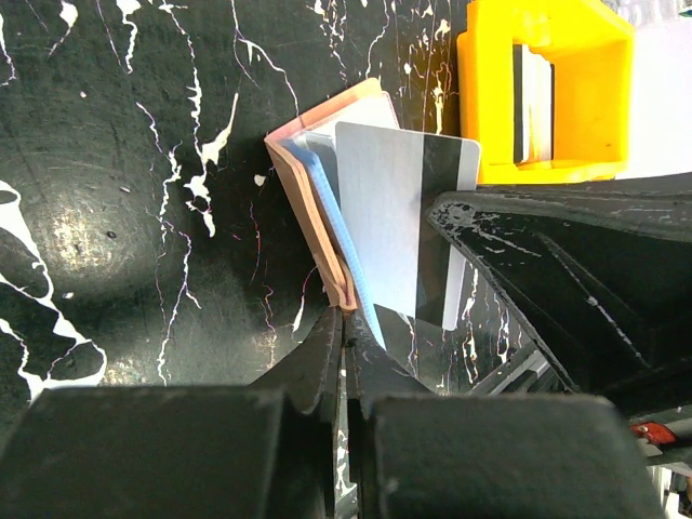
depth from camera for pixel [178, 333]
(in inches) 7.0
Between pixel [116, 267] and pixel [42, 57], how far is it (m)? 0.073
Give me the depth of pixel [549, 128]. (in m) 0.375
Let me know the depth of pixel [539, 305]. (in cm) 14.1
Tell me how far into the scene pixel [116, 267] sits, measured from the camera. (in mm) 158
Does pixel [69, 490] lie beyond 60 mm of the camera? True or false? False.
